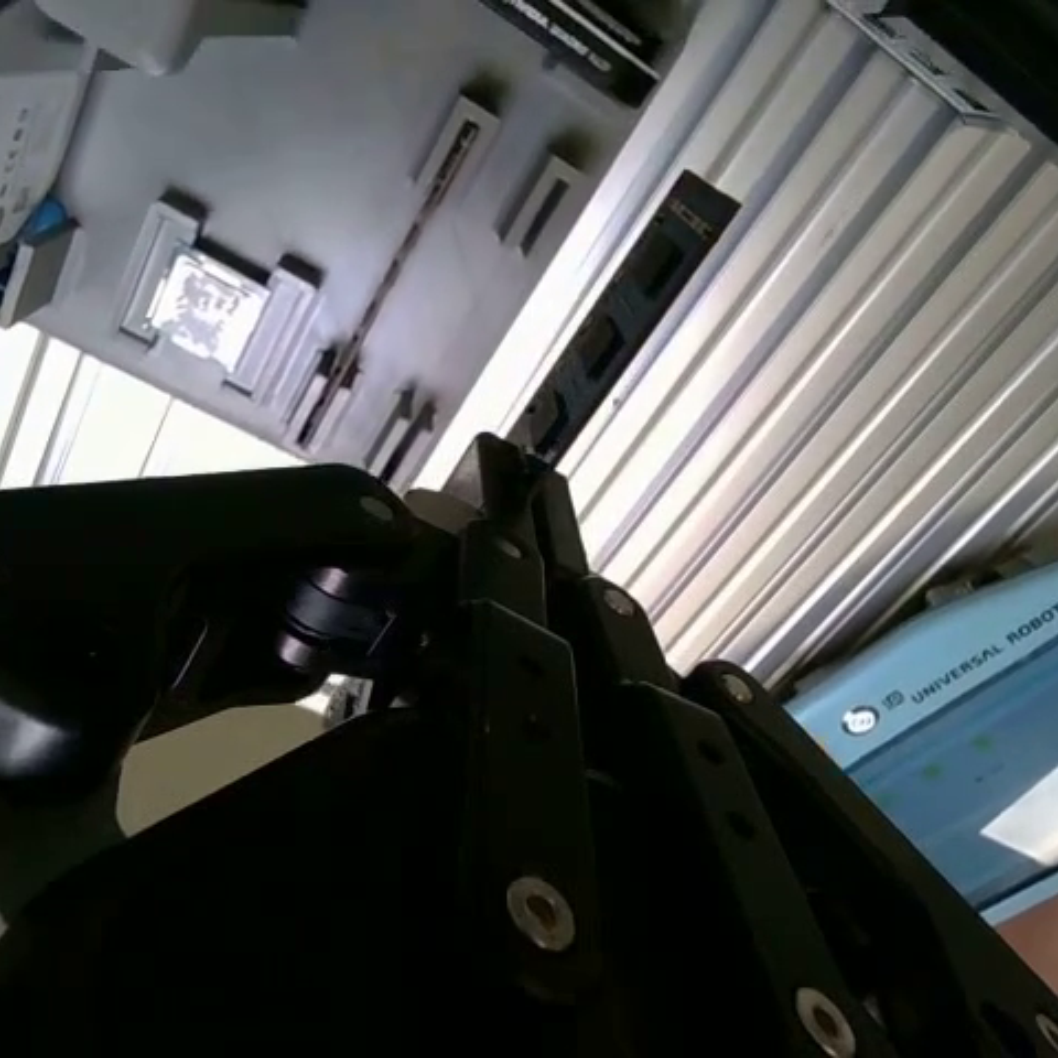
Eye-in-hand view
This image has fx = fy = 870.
Prompt: Measure the ram for me, longest side. I need it in metres. Leave out the unit.
Response: 0.051

